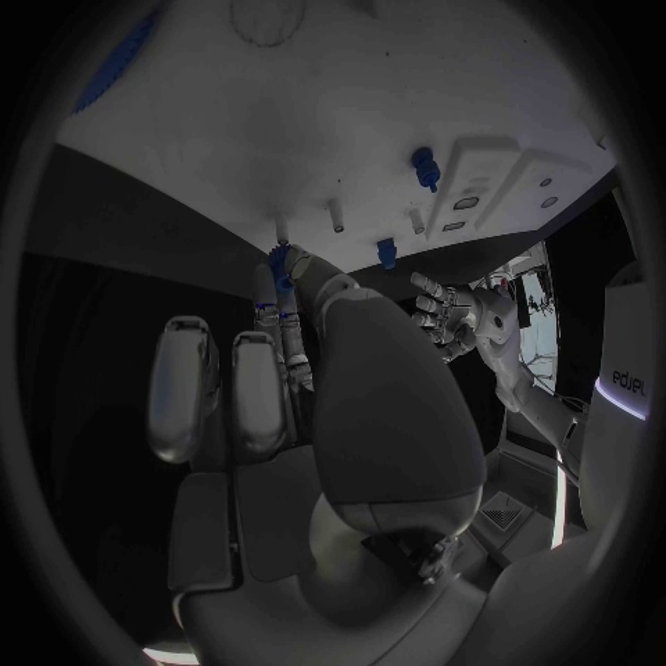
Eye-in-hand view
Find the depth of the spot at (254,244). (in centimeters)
15
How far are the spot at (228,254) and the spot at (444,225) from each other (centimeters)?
22
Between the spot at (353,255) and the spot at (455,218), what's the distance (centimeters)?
12
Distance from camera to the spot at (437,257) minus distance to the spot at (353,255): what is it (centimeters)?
5
